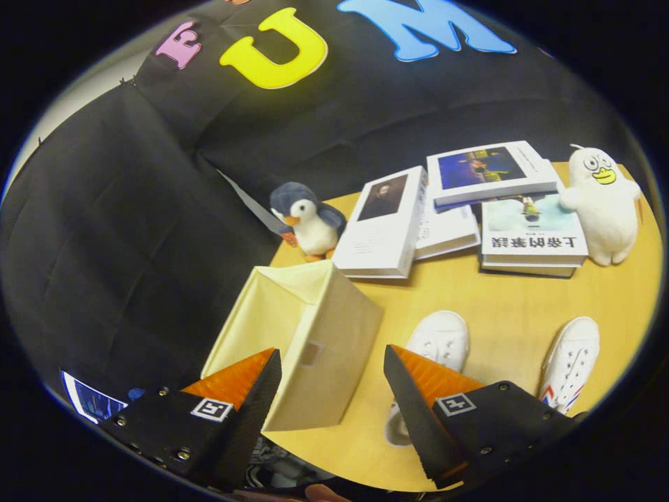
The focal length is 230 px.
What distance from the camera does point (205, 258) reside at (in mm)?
972

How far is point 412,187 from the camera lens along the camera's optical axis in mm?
431

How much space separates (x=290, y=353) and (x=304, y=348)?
23.1 cm

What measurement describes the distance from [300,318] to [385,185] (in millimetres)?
398

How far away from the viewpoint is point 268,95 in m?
0.549

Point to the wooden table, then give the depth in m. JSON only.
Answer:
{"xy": [505, 314], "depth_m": 0.253}

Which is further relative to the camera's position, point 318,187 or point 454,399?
point 318,187

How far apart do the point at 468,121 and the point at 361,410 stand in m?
0.738

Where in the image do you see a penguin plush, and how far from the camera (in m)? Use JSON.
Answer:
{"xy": [310, 220], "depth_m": 0.502}

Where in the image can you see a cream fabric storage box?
(303, 335)

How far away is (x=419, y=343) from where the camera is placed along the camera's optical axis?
0.268 metres

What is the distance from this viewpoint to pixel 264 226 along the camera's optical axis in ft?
3.979

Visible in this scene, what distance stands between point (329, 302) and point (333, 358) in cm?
8.7

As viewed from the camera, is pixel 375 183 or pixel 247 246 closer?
pixel 375 183

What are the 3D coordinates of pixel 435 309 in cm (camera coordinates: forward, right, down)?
(33.4, 16.3, 10.8)

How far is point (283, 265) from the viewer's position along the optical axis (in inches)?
28.92

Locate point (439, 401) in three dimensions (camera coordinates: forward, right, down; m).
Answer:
(0.065, 0.042, 0.068)

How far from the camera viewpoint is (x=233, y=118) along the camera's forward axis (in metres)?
0.668

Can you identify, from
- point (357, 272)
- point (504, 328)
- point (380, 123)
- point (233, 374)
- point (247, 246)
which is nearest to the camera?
point (233, 374)

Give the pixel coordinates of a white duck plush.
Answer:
(603, 203)

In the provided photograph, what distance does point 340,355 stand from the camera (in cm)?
27.4
